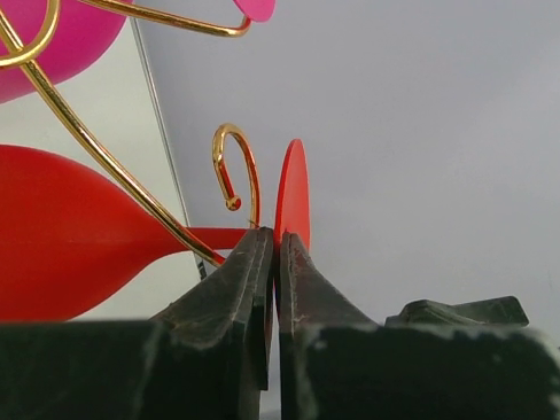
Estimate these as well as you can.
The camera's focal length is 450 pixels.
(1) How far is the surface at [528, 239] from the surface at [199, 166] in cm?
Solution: approx. 52.5 cm
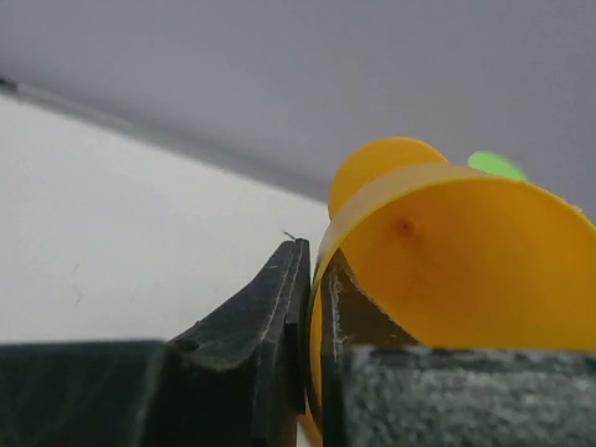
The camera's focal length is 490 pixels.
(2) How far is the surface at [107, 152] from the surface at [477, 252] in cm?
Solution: approx. 65.2 cm
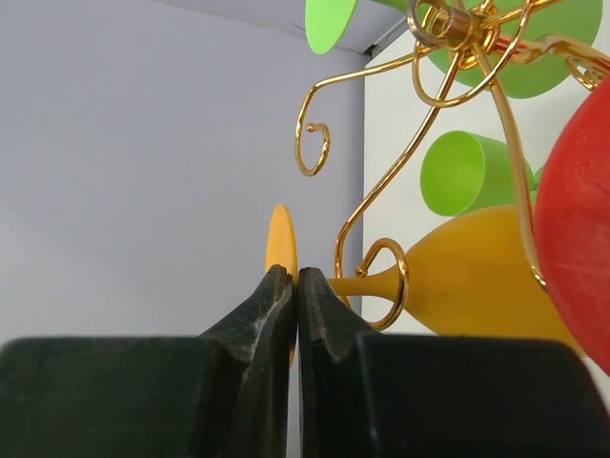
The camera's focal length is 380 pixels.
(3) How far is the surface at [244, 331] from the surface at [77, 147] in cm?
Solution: approx. 68.5 cm
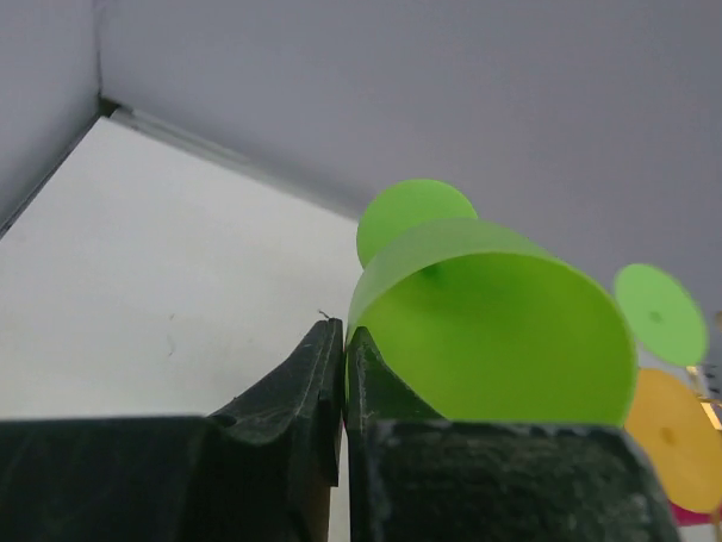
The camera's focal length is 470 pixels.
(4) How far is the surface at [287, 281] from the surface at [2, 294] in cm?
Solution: approx. 30.8 cm
